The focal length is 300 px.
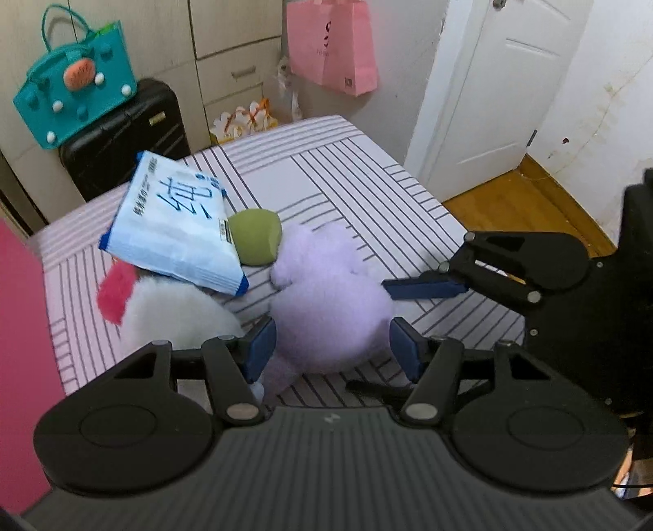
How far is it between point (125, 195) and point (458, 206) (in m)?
1.232

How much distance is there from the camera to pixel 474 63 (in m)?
0.615

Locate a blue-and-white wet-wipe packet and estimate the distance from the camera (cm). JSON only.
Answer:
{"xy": [176, 233], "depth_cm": 14.9}

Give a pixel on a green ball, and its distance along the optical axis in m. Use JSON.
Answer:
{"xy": [255, 237], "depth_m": 0.198}

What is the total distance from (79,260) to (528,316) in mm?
333

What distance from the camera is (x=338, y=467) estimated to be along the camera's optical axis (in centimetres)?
4.0

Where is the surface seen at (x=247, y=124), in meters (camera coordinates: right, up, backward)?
(-0.300, 0.465, -1.019)

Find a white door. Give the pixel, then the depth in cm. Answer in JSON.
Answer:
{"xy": [502, 90], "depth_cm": 77.2}

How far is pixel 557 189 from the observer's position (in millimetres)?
1238

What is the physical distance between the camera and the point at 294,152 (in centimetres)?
29.8

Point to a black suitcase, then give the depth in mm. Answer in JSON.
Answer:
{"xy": [123, 139], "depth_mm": 595}

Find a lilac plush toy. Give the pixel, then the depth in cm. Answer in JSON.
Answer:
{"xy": [327, 302], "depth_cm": 16.1}

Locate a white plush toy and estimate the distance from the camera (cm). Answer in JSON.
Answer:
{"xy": [180, 311], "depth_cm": 12.7}

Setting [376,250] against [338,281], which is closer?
[338,281]

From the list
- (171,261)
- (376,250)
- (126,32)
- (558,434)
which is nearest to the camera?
(558,434)

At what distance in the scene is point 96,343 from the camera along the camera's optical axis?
0.551 ft

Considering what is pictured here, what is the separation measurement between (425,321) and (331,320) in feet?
0.272

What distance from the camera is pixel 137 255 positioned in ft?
0.417

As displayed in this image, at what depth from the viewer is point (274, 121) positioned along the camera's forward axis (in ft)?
3.467

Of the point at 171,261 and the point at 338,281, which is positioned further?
the point at 338,281

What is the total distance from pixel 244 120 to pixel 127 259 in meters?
1.051

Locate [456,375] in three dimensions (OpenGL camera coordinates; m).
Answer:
(0.038, -0.037, -0.081)

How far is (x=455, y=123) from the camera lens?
789 mm
